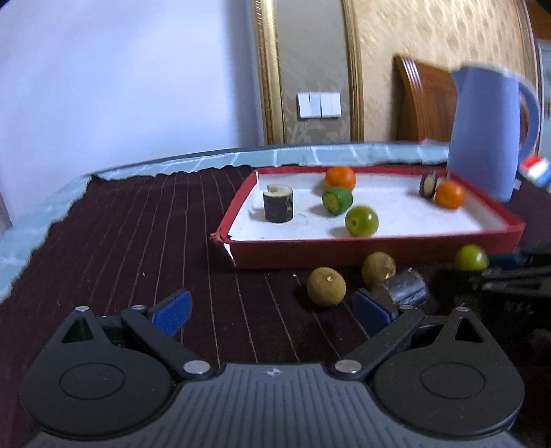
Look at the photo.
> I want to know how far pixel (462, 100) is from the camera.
Approximately 0.317 metres.
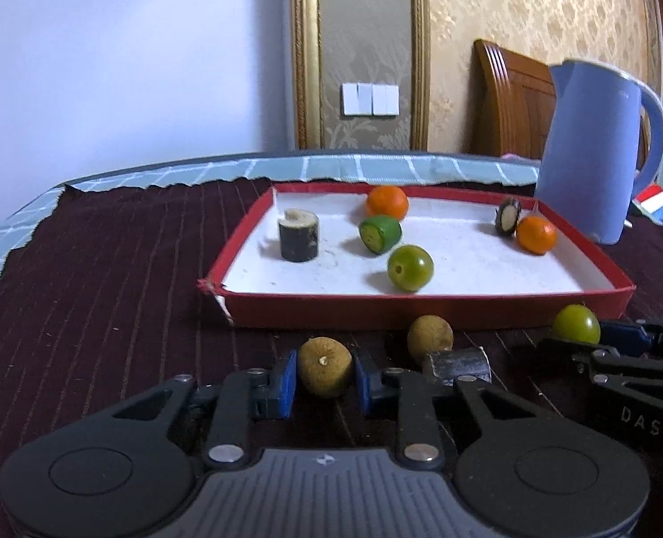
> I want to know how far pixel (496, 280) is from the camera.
Approximately 0.253 metres.
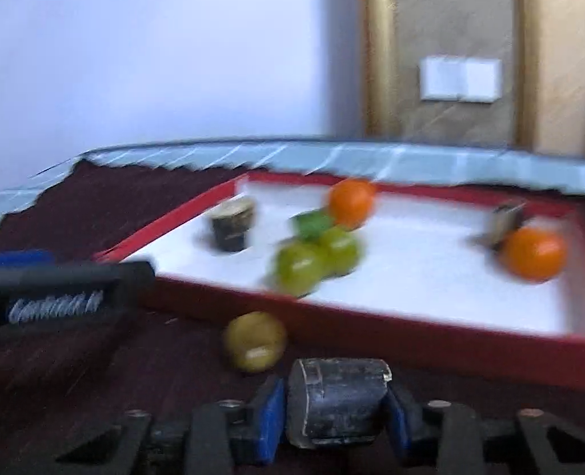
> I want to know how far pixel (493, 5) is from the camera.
Approximately 0.772 metres.
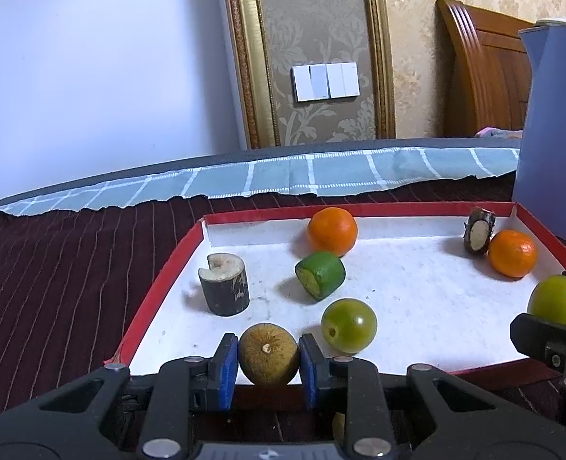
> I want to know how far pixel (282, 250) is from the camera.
Approximately 0.327 metres.
